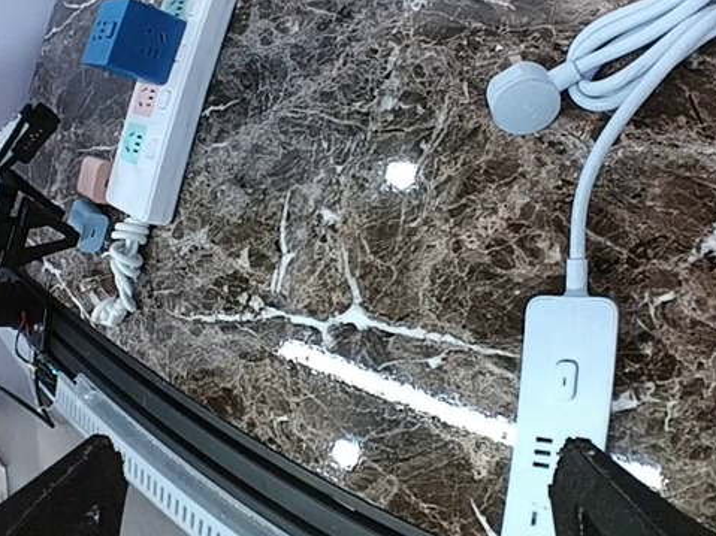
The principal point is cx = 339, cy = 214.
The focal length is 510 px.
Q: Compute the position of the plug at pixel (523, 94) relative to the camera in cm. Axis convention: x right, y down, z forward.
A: (9.0, -5.8, 23.4)
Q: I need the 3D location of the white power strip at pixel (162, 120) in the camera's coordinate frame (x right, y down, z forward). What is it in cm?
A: (-14.6, -7.8, 40.2)
